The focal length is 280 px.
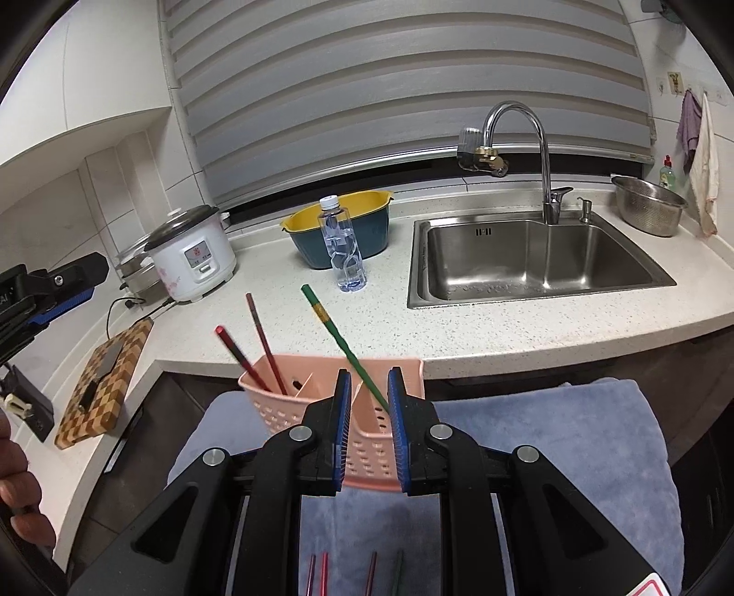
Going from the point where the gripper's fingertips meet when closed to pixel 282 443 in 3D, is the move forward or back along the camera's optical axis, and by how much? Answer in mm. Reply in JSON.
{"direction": "back", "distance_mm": 58}

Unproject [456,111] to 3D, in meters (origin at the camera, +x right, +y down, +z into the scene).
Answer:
(0.255, -0.573, 0.652)

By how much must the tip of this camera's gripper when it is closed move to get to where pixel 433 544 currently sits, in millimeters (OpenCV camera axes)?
(63, 198, 75)

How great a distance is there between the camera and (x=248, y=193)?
909mm

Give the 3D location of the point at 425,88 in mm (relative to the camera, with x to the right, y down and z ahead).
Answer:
(161, -633, 625)

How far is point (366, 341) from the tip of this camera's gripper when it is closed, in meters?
0.288

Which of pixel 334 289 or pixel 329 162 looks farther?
pixel 329 162

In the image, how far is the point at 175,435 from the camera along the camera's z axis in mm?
537

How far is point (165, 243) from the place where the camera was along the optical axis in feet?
1.929

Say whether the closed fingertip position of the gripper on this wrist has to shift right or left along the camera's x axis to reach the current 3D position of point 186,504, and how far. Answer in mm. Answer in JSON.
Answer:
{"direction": "left", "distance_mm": 47}

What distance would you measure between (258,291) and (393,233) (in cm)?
38.0

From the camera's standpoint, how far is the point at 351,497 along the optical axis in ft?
0.889

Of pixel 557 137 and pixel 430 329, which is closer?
pixel 430 329

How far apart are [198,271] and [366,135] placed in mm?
622

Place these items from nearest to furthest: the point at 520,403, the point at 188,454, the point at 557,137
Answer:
1. the point at 520,403
2. the point at 188,454
3. the point at 557,137

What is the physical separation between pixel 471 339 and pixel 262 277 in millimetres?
557

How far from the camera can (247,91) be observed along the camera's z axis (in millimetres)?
674

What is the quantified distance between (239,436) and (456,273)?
694 mm

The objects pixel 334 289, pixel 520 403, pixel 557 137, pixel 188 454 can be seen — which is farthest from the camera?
pixel 557 137

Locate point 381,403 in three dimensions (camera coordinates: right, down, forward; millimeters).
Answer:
(13, 98, 280)

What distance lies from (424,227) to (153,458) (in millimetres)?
922

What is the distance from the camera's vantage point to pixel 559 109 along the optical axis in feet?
1.827

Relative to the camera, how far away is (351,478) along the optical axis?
0.282 metres

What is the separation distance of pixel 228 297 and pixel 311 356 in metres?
0.482

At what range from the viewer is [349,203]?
29.79 inches

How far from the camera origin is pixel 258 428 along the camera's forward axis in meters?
0.386

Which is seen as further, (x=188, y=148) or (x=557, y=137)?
(x=188, y=148)
